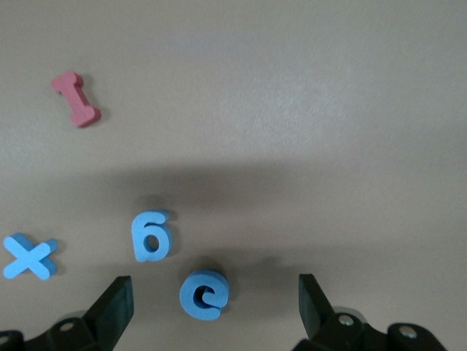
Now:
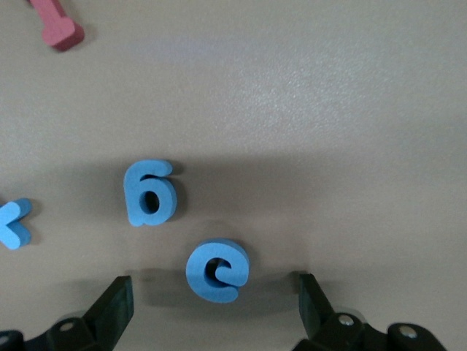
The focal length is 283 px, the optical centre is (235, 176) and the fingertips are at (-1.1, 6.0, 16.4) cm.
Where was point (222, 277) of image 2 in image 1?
[207, 300]
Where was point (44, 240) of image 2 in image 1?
[67, 271]
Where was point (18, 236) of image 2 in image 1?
[48, 269]
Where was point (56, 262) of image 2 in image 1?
[76, 289]
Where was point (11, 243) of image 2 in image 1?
[42, 275]
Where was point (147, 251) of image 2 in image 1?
[150, 280]
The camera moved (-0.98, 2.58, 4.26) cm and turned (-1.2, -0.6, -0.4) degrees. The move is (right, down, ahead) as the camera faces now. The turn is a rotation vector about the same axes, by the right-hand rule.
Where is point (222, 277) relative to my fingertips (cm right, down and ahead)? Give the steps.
Match in image 1: (207, 300)
Lens distortion: small
With the camera's turn undone = (207, 300) rotated by (1.2, 0.6, 0.4) degrees = (209, 293)
Disparity in y = 293 - 277 = 16 px
Pixels from centre = 293 - 176 = 117 px
Depth = (focal length * move down - pixels from centre * move ahead) / disparity = (283 * 2.58 - 117 * 4.26) / 16 = (730.14 - 498.42) / 16 = 231.72 / 16 = 14.5 cm
Right of the camera = (x - centre x) * depth / focal length = (222 - 235) * 14.5 / 283 = -0.7 cm
Down from the camera = (y - centre y) * depth / focal length = (277 - 176) * 14.5 / 283 = 5.2 cm
From the fingertips = (right, down, depth) - fingertips = (-0.7, 5.2, 14.5) - (-1.1, 6.0, 16.4) = (0.4, -0.8, -1.9) cm
Is that point where the fingertips would close? yes
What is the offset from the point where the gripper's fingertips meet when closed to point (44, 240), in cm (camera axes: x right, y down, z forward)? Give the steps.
Match in image 1: (67, 271)
Lens distortion: small
With the camera's turn undone = (67, 271) rotated by (1.2, 0.6, 0.4) degrees = (71, 263)
Disparity in x = 71 - 44 = 27 px
Pixels from centre = 71 - 235 = -164 px
Depth = (focal length * move right - pixels from centre * move ahead) / disparity = (283 * (-0.98) - (-164) * 4.26) / 27 = (-277.34 - (-698.64)) / 27 = 421.3 / 27 = 15.6 cm
Right of the camera = (x - centre x) * depth / focal length = (44 - 235) * 15.6 / 283 = -10.5 cm
Down from the camera = (y - centre y) * depth / focal length = (240 - 176) * 15.6 / 283 = 3.5 cm
From the fingertips = (right, down, depth) - fingertips = (-10.5, 3.5, 15.6) - (-1.1, 6.0, 16.4) = (-9.4, -2.5, -0.8) cm
Is that point where the fingertips would close? no
